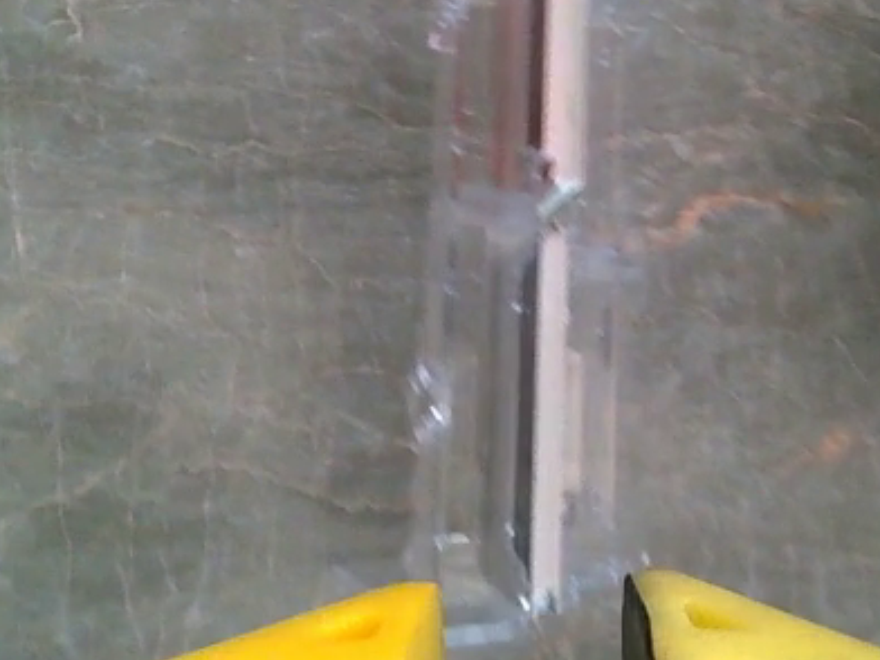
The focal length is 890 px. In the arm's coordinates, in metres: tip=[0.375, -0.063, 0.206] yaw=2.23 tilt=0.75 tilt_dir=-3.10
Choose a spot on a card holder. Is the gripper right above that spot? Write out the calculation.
Card holder: pixel (544, 205)
Where the gripper would land: (236, 493)
Offset right in the image ≈ 0.055 m
Offset up in the image ≈ 0.073 m
Image right, in the arm's axes = (cos(yaw), sin(yaw)) = (cos(2.23), sin(2.23)) = (-0.612, 0.790)
Image up, in the arm's axes = (-sin(yaw), cos(yaw)) = (-0.790, -0.612)
Move = offset right × image right + offset up × image up = 0.055 × (-0.612, 0.790) + 0.073 × (-0.790, -0.612) = (-0.091, -0.001) m
Target = tip + move = (0.375, -0.063) + (-0.091, -0.001) = (0.284, -0.064) m
Distance to move = √((-0.091)² + (-0.001)²) = 0.091 m
Lined up (within 0.02 m)? 0.091 ≥ 0.02, so no
